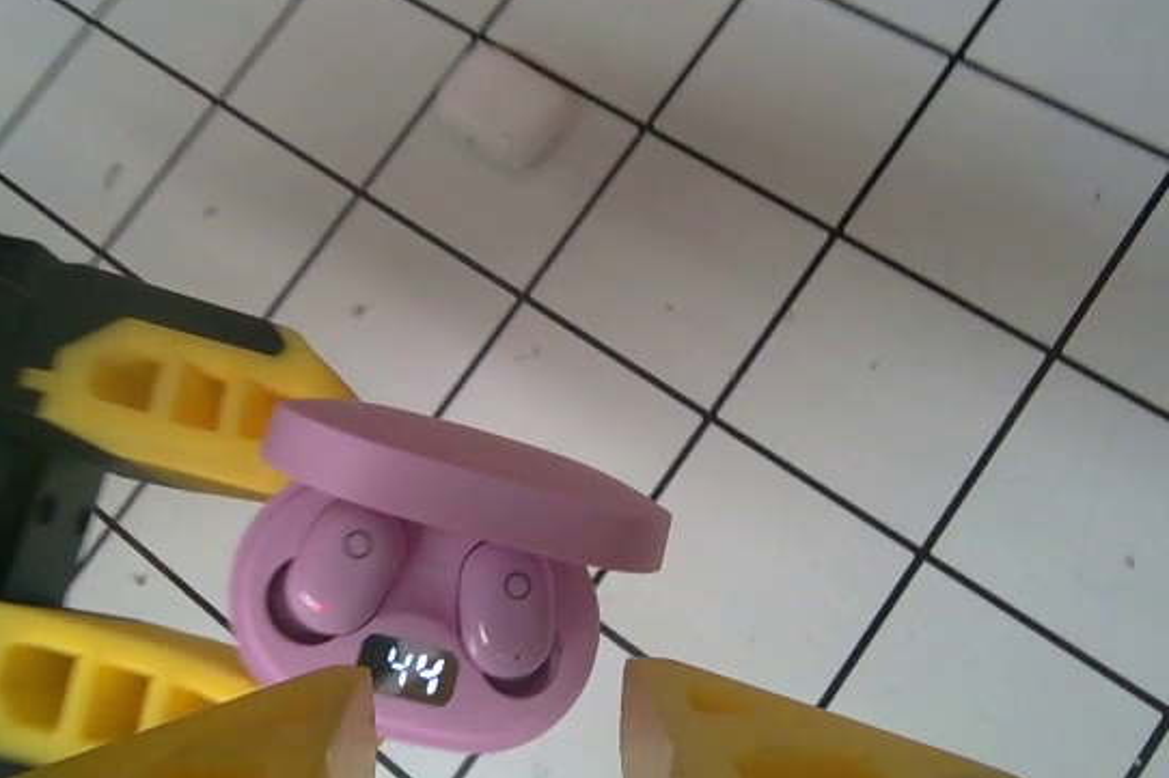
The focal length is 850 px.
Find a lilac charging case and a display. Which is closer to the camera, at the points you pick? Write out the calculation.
Lilac charging case: at (462, 485), depth ≈ 10.4 cm
Display: at (415, 673), depth ≈ 12.9 cm
Comparison: 10.4 < 12.9
Closer: lilac charging case
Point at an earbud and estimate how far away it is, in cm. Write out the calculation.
Position in the image: (505, 582)
Edges: (458, 610), (553, 610)
Apparent size = 553 - 458 = 95 px
True size ≈ 1.5 cm
Distance from the camera = focal length * true size / apparent size = 850 * 1.5 / 95 = 13.4 cm
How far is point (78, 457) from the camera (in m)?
0.171
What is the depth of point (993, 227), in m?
0.363
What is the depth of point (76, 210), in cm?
44.8
